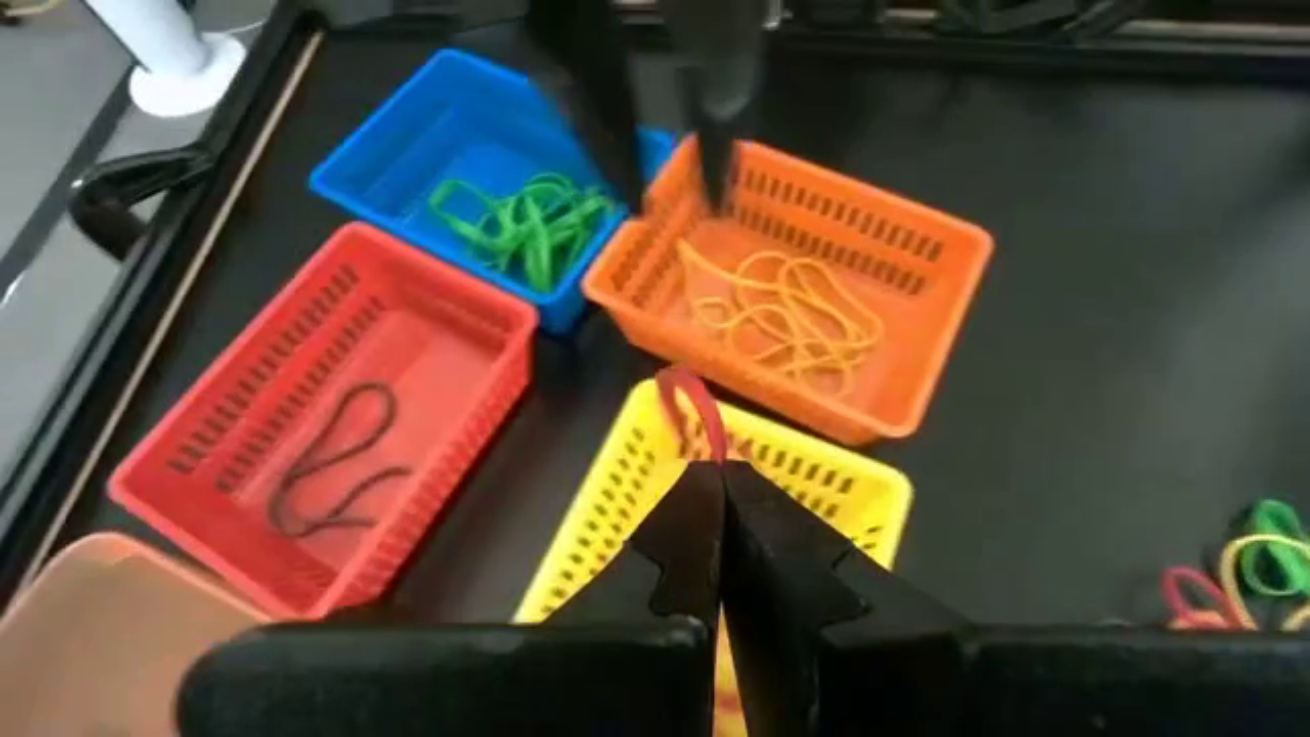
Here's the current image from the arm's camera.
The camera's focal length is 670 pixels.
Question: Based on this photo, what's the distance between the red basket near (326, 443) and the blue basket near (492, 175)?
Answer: 7.0 inches.

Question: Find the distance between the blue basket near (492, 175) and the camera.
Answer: 15.4 inches.

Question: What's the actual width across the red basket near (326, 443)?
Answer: 6.1 inches.

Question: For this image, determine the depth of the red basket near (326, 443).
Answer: 12.8 inches.

